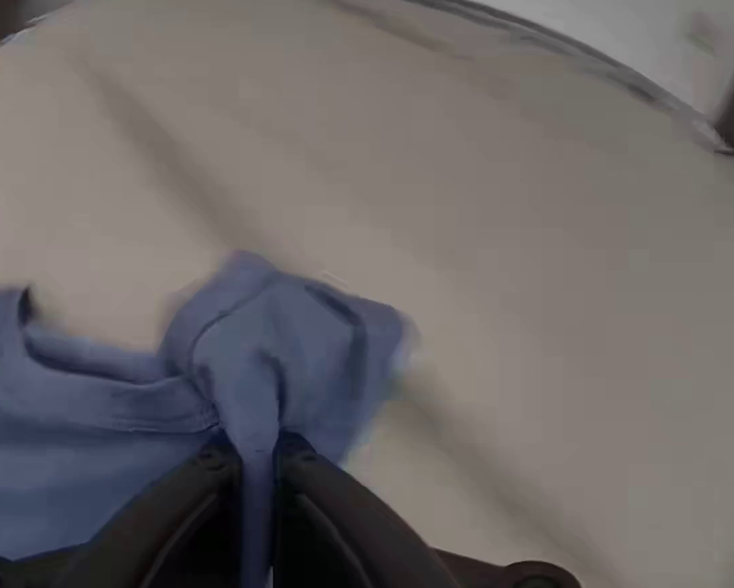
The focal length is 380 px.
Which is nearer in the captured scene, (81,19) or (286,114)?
(286,114)

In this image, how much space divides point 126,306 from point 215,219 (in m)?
0.088

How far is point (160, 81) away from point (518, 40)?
0.715 metres

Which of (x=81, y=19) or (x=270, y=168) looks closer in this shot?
(x=270, y=168)

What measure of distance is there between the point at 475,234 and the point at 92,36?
67.6 centimetres

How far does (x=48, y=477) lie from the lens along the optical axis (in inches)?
4.90

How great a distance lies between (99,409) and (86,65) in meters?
0.504

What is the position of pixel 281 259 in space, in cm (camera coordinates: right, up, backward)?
(-5.4, 2.2, -23.9)

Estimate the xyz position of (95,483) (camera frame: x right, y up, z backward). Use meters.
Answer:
(-0.118, -0.092, -0.131)

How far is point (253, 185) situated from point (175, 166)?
0.071 meters

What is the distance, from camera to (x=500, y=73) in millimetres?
512

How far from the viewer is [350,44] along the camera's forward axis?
0.473m

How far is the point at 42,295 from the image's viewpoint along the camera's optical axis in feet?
0.608

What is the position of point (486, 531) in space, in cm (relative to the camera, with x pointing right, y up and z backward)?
(7.1, -12.4, -17.8)

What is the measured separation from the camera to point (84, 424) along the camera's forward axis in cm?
13.7

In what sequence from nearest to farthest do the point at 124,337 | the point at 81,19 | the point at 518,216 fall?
the point at 124,337 → the point at 518,216 → the point at 81,19

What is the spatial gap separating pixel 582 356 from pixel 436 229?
142 mm

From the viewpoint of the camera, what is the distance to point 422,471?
7.43 inches

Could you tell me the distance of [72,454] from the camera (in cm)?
13.3

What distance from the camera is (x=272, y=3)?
0.572 meters

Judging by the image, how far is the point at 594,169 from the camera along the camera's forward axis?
40.5 centimetres

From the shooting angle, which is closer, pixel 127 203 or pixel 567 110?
pixel 127 203

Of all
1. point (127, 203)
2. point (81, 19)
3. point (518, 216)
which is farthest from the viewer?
point (81, 19)
